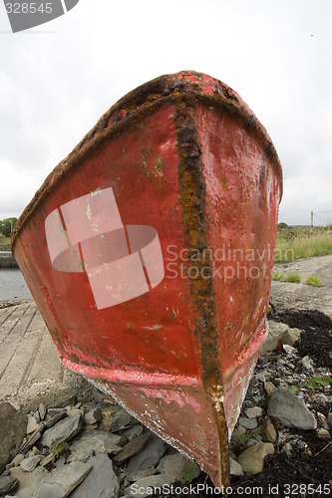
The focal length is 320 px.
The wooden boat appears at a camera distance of 1137 mm.
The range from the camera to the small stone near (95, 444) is 1585 mm.
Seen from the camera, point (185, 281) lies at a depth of 1120 mm.
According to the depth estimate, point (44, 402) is 1978 mm from the camera.
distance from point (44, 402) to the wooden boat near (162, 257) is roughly 1442 mm
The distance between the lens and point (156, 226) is 1125 mm.
